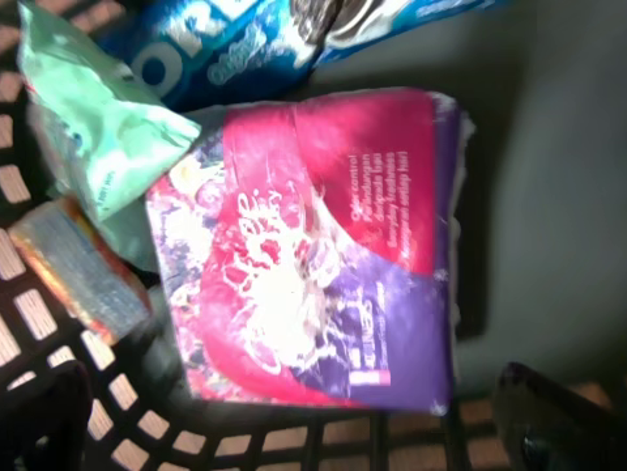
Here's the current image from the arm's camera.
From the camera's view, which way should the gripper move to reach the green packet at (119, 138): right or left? left
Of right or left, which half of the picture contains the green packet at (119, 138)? left
